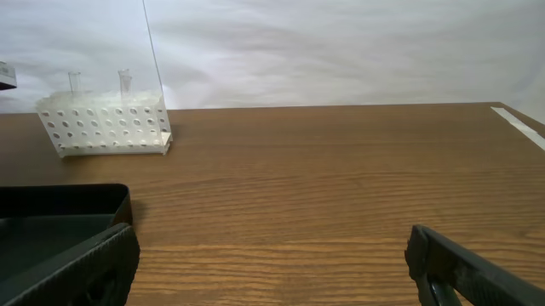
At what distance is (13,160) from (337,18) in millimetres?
626

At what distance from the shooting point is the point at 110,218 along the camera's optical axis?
13.53 inches

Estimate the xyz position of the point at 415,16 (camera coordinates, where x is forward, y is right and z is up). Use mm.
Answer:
(538, 280, 271)

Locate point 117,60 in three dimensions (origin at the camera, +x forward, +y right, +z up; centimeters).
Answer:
(57.2, -31.6, 19.7)

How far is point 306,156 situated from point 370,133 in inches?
6.03

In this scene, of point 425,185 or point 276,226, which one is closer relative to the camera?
point 276,226

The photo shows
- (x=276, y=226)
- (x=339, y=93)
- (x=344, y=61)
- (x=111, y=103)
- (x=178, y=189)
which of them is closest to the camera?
(x=276, y=226)

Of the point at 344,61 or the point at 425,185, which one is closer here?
the point at 425,185

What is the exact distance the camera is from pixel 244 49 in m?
0.568

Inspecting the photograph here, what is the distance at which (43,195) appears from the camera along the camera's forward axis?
13.29 inches

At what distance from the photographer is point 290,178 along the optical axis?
40.8 centimetres

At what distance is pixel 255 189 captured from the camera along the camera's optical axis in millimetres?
390

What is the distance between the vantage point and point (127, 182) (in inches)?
15.99

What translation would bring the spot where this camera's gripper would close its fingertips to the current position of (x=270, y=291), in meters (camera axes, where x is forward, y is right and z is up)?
(0.161, -0.001, -0.098)

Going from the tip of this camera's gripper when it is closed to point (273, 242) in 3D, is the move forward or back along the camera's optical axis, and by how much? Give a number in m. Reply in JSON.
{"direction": "forward", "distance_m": 0.211}

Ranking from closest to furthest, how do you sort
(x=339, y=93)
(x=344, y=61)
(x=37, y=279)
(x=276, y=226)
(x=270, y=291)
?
(x=37, y=279)
(x=270, y=291)
(x=276, y=226)
(x=344, y=61)
(x=339, y=93)

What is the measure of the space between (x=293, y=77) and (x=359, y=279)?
441mm

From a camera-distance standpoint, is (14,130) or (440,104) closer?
(14,130)

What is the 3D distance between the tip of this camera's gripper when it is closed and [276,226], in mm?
236

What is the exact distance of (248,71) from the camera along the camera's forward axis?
592mm

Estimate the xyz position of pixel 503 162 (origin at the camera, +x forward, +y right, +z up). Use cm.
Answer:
(43.8, 36.9, -1.1)

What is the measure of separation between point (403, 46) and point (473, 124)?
0.210 metres

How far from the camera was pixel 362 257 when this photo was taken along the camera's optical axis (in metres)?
0.293

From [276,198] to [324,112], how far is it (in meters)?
0.295

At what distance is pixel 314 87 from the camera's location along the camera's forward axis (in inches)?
24.17

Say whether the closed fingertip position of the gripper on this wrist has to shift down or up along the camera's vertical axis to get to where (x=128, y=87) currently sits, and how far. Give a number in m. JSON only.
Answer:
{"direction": "up", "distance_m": 0.142}

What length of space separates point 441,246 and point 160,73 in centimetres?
61.7
